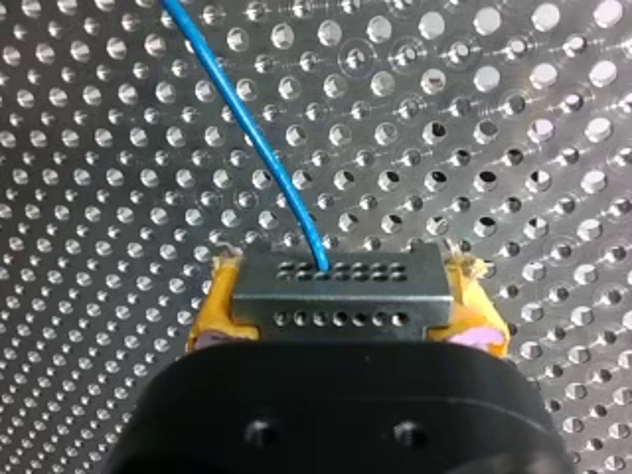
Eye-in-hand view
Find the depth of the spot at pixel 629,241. 22.9 centimeters.
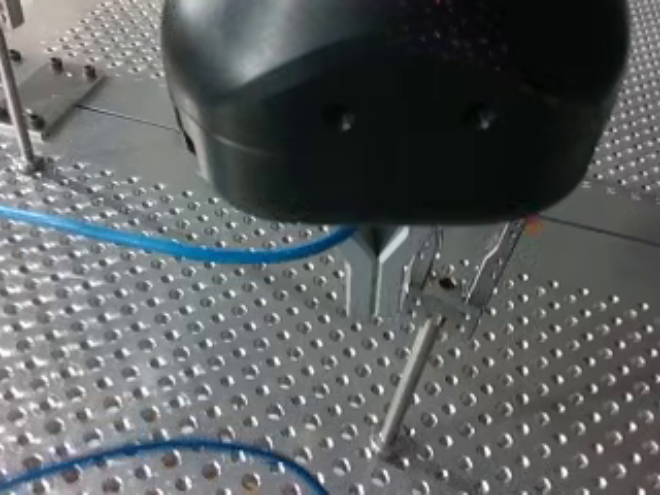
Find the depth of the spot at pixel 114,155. 46.2 centimeters.
